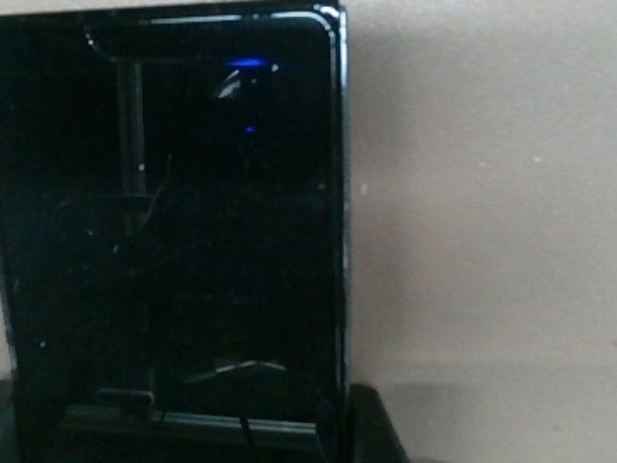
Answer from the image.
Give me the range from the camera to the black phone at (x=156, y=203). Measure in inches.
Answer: The camera sees the black phone at (x=156, y=203) at a depth of 4.8 inches.
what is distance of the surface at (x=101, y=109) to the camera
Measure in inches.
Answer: The surface at (x=101, y=109) has a depth from the camera of 4.5 inches.
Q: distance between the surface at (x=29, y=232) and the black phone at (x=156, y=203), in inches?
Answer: Measured point to point, the surface at (x=29, y=232) and the black phone at (x=156, y=203) are 1.1 inches apart.
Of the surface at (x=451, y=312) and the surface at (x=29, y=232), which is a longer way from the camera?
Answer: Between the surface at (x=451, y=312) and the surface at (x=29, y=232), the greater distance from the camera belongs to the surface at (x=451, y=312).
